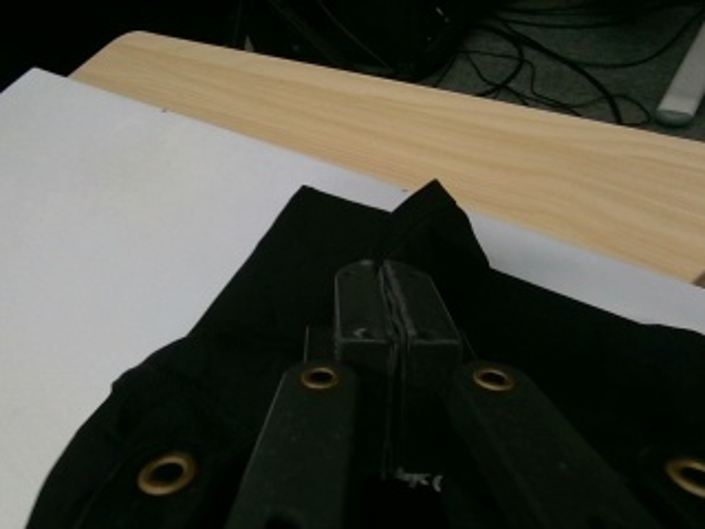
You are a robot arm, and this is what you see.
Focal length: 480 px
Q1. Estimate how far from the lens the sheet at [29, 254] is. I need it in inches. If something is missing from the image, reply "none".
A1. 11.0 in

